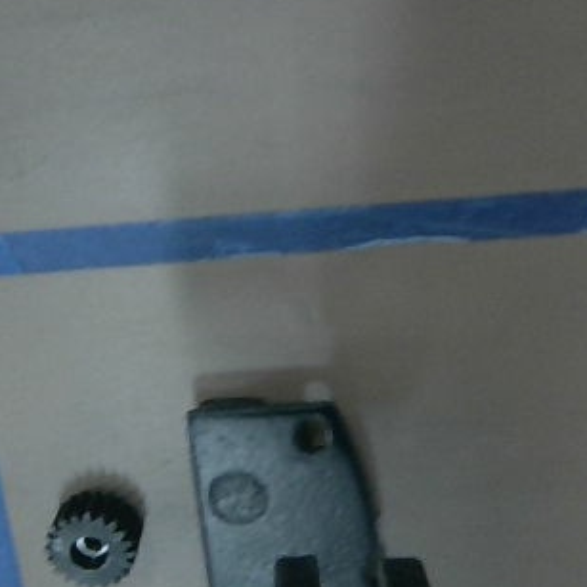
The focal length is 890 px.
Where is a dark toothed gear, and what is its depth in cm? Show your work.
Position in the image: (96, 526)
Edges: (82, 583), (105, 492)
Span in pixels = sqrt((105 - 82)^2 + (583 - 492)^2) = 94 px
True span ≈ 2.2 cm
Depth = focal length * true span / span in pixels = 890 * 2.2 / 94 = 20.8 cm
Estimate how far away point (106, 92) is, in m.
0.186
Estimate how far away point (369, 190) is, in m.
0.191
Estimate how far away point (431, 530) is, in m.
0.218
